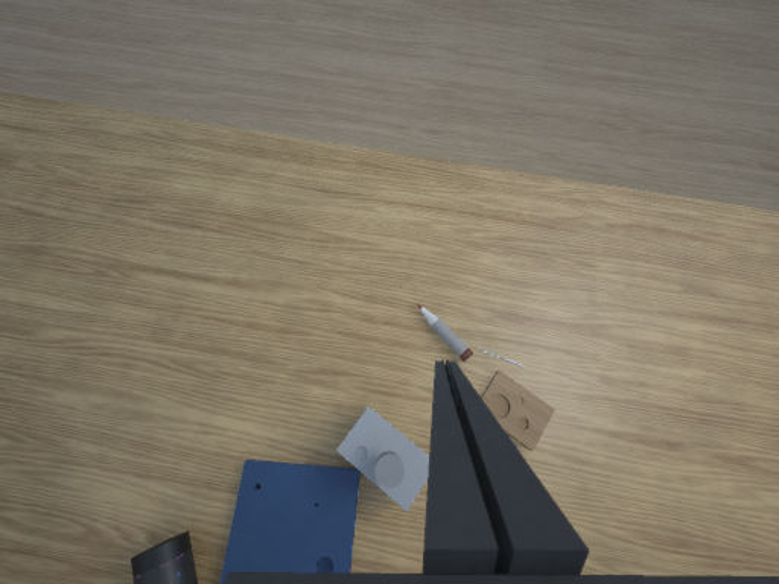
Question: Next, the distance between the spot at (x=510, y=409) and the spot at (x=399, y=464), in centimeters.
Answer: 16.8

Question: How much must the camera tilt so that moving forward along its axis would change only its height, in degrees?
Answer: 20

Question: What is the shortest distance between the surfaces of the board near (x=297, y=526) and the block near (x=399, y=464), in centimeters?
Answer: 0.6

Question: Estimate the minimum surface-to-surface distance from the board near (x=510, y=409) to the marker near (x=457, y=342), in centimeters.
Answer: 3.7

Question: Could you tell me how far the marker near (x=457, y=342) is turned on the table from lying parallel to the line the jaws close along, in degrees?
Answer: 48

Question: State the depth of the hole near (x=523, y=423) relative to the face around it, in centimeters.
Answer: 0.6

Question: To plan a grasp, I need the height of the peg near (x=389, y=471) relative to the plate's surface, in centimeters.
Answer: 3.8

